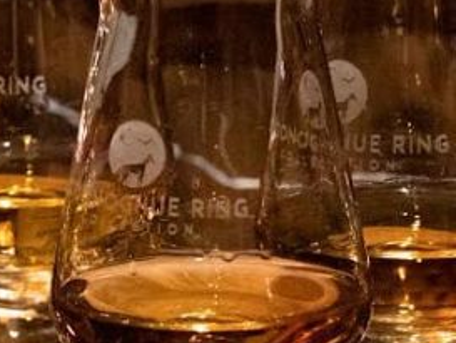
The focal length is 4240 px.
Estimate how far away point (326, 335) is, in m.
0.799
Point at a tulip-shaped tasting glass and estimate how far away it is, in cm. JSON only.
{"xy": [207, 218], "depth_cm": 80.2}
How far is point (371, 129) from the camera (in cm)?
85.2
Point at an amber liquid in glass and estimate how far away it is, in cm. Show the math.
Pixel: (212, 325)
Opposite edges: (62, 325), (363, 322)
Apparent size = sqrt((363 - 62)^2 + (325 - 322)^2) = 301 px
Actual size: about 5.7 cm
Distance = focal length * actual size / apparent size = 4240 * 5.7 / 301 = 80.3 cm
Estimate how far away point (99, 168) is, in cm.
80.9
